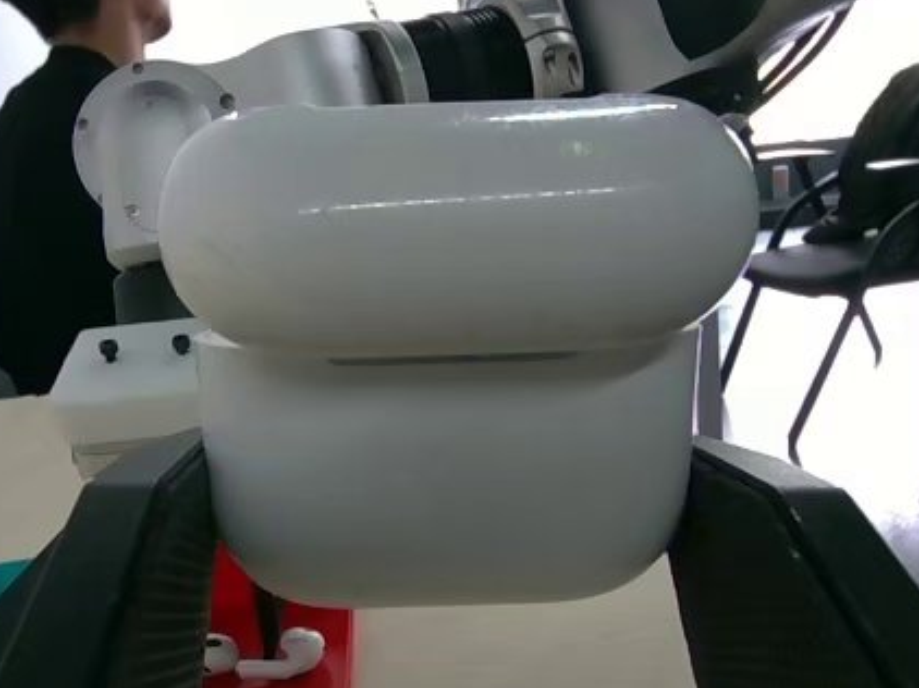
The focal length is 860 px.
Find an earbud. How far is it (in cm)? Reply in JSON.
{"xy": [301, 645], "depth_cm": 30.5}
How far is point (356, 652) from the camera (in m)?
0.335
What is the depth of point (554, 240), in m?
0.073
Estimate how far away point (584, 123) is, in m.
0.076
